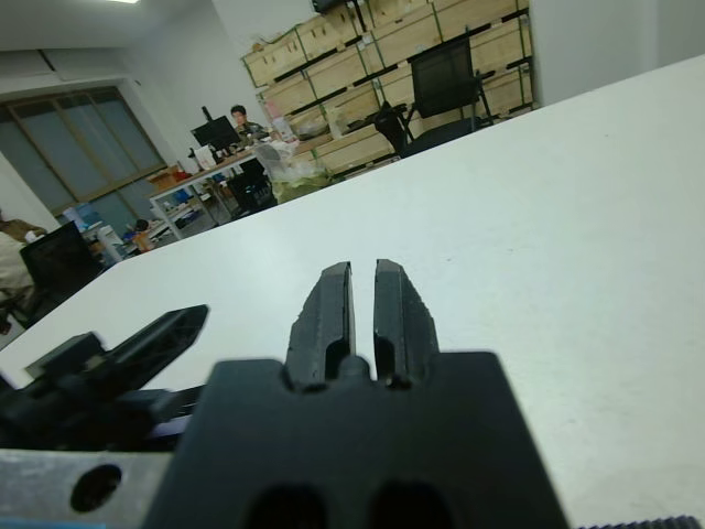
Q1. Quick one: the spot at pixel <539, 29> or the person located at <237, 116>, which is farther out from the camera?
Options: the person located at <237, 116> | the spot at pixel <539, 29>
A1. the person located at <237, 116>

Q2. Taking depth into account, what's the distance between the spot at pixel <433, 100> and the person located at <237, 116>?
Options: 0.97 meters | 2.30 meters | 3.54 meters | 1.49 meters
A2. 2.30 meters

Q3. Report the depth value at the spot at pixel <312, 107>.
Options: 4.49 meters | 2.80 meters
A3. 2.80 meters

Q4. What depth does the camera see the spot at pixel <492, 111> at?
Options: 5.02 meters | 10.26 meters | 2.46 meters | 1.20 meters
A4. 2.46 meters

Q5. The spot at pixel <433, 100> and the spot at pixel <588, 305>: which of them is farther from the lens?
Options: the spot at pixel <588, 305> | the spot at pixel <433, 100>
A5. the spot at pixel <433, 100>

